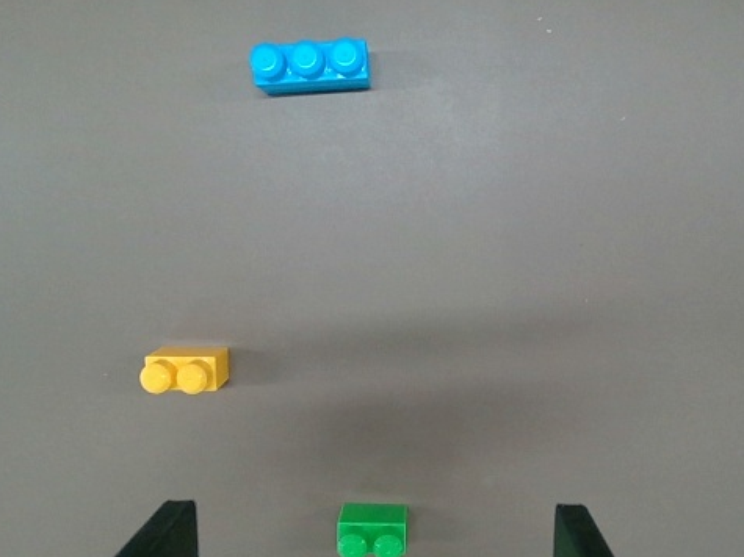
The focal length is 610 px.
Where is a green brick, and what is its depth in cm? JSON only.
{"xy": [372, 528], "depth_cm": 55.3}
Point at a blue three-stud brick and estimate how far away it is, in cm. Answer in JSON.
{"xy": [303, 66], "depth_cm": 48.8}
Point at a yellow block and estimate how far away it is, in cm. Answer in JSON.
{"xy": [173, 368], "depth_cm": 52.7}
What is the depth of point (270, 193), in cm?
54.9
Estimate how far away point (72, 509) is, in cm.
59.3
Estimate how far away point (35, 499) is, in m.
0.59
